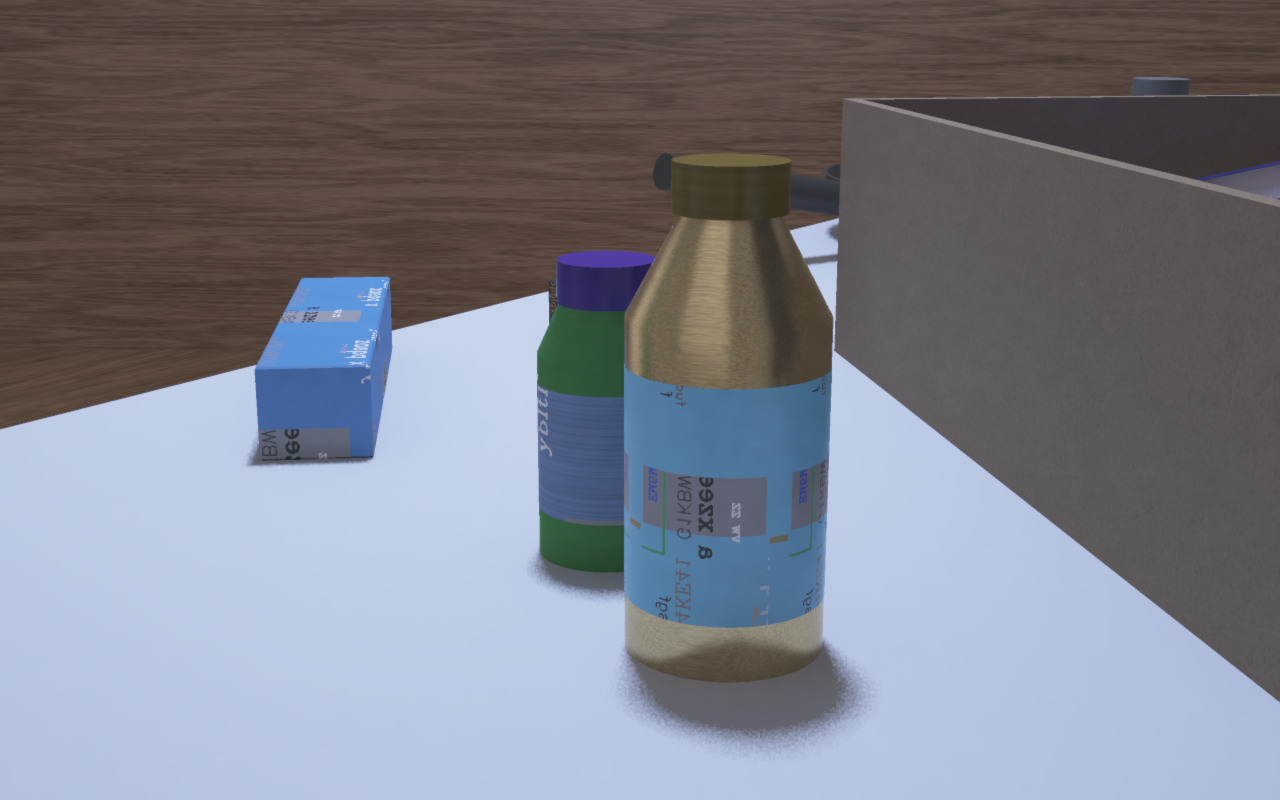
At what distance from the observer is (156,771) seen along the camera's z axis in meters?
0.358

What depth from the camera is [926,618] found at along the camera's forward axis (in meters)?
0.446

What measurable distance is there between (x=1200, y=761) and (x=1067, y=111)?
0.449m

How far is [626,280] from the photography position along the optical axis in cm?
46.4

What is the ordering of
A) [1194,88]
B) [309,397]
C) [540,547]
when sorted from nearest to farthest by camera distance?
[540,547] < [309,397] < [1194,88]

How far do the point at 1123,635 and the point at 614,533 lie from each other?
14.8 centimetres

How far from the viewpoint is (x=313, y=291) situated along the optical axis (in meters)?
0.721

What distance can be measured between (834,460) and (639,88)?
3.677 m

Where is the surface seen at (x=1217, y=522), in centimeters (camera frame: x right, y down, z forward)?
(15.3, 3.2, 42.0)

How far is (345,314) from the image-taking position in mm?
672

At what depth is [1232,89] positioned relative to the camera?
4.105m

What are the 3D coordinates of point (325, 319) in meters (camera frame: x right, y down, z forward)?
(-0.131, -0.034, 0.662)

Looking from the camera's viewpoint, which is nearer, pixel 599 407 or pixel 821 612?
pixel 821 612

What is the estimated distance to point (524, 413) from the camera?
655mm

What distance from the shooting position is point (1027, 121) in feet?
2.452

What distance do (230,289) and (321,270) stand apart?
26.1 cm

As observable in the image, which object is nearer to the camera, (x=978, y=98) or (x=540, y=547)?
(x=540, y=547)
